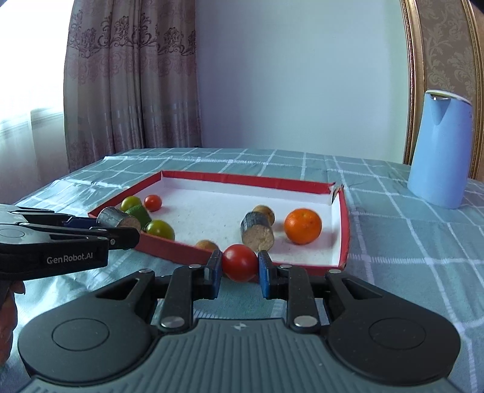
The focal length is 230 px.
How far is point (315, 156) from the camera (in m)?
0.619
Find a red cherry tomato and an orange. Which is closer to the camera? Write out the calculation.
Red cherry tomato: at (239, 261), depth ≈ 12.6 cm
Orange: at (303, 224), depth ≈ 24.2 cm
Depths: 12.6 < 24.2
Closer: red cherry tomato
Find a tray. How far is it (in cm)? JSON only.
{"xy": [202, 205], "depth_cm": 34.7}
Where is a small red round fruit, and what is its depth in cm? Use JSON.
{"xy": [152, 201], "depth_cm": 32.6}
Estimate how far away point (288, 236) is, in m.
0.251
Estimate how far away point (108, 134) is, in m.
0.915
